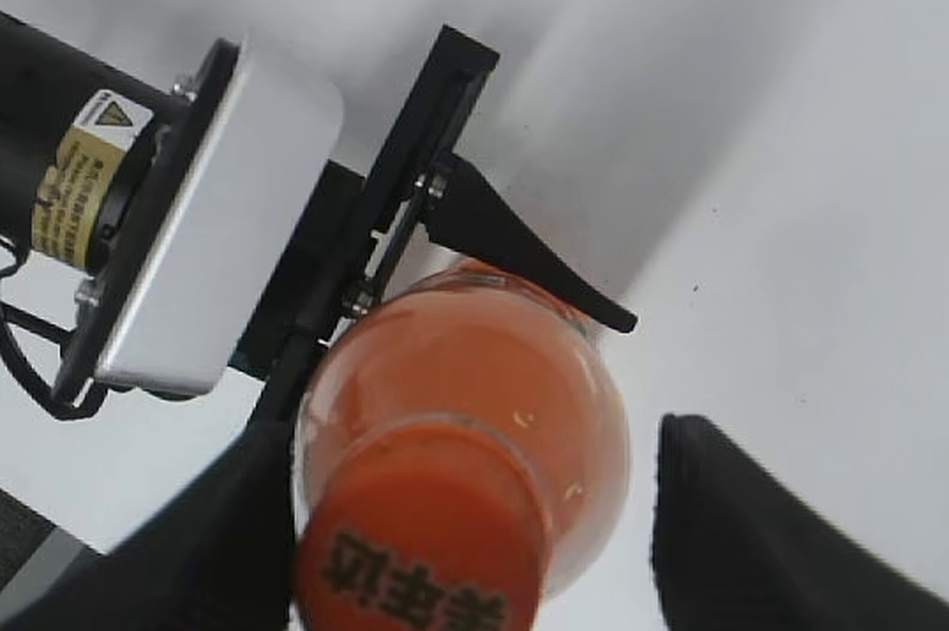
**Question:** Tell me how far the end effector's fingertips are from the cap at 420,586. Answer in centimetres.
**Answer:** 2.2 cm

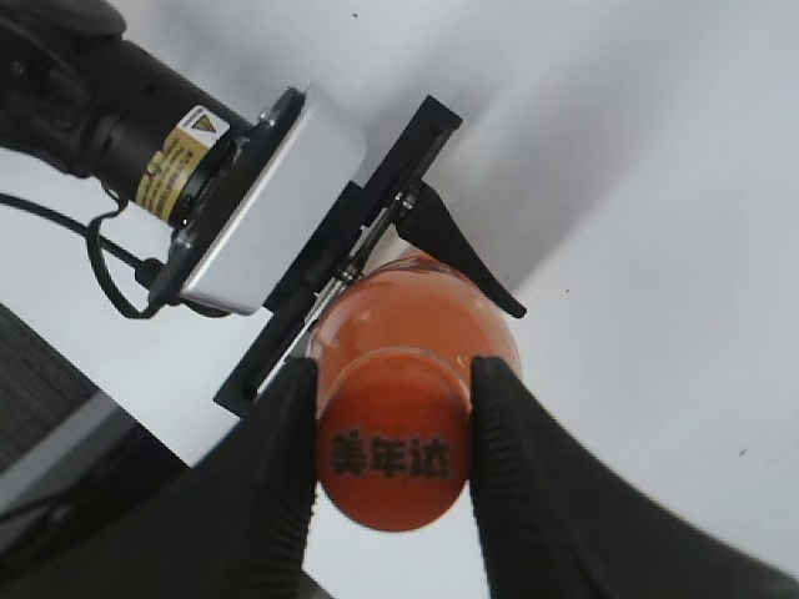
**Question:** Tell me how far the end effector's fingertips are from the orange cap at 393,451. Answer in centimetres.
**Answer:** 1.2 cm

